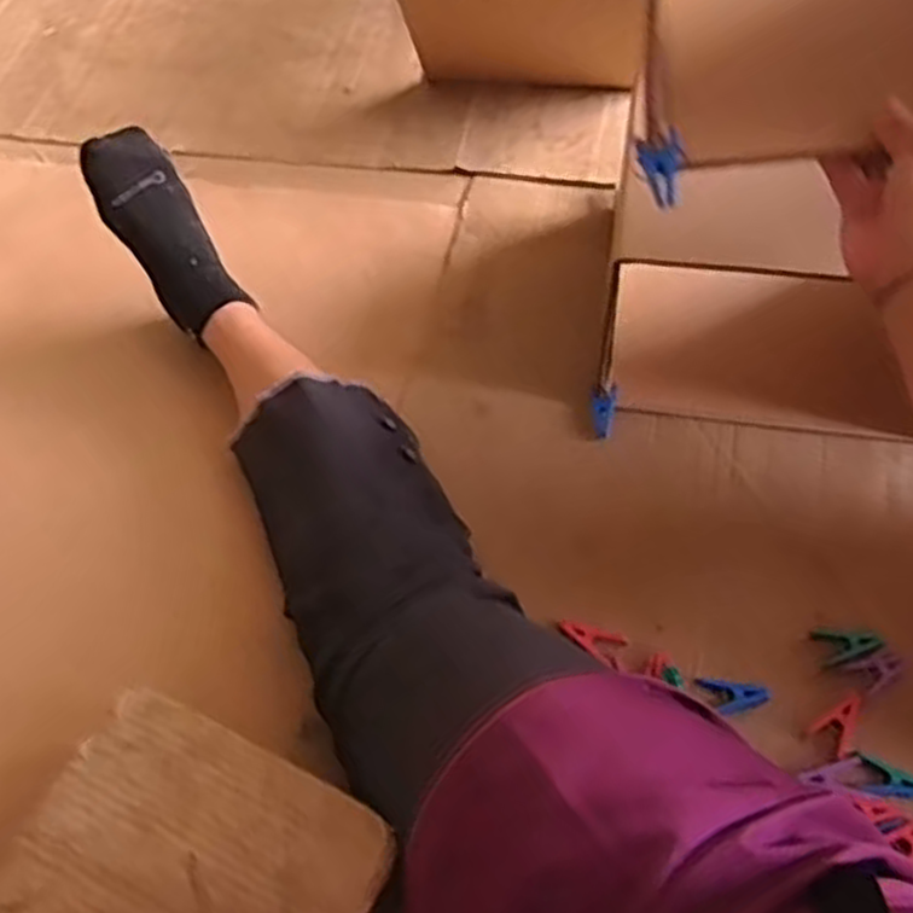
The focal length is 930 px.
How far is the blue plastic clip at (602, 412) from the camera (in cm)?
80.1
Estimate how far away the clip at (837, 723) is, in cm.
68.4
